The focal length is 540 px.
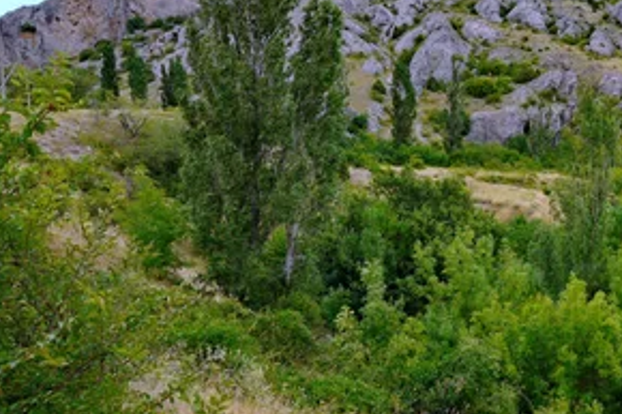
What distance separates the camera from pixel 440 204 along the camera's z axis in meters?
14.7

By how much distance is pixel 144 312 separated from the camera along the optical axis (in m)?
2.38

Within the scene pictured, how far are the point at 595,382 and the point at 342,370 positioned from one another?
10.3 feet

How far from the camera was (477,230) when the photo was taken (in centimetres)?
1382

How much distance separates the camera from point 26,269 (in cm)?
233

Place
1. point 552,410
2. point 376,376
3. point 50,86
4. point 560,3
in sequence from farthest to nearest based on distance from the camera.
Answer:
point 560,3
point 376,376
point 552,410
point 50,86

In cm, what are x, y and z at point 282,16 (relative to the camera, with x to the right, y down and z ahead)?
(-47, -364, 1053)

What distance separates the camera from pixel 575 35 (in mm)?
50265

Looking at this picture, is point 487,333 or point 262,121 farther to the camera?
point 262,121

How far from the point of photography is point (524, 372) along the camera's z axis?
249 inches

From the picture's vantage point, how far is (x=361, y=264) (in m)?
12.7

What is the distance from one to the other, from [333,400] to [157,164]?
21.4 m

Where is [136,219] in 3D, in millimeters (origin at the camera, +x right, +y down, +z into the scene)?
(-3766, 258, 13604)

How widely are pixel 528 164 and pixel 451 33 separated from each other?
2555 cm

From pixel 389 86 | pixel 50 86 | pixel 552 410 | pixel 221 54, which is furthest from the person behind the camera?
pixel 389 86

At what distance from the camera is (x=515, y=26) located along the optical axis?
53.7 m

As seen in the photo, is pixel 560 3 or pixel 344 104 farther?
pixel 560 3

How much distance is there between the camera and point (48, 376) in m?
2.03

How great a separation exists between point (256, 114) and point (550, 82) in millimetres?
39300

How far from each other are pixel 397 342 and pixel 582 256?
15.8ft

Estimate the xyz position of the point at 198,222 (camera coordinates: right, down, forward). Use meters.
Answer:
(-1.97, 0.26, 10.96)

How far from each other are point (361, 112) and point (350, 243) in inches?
1203

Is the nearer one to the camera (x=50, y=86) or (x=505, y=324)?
(x=50, y=86)
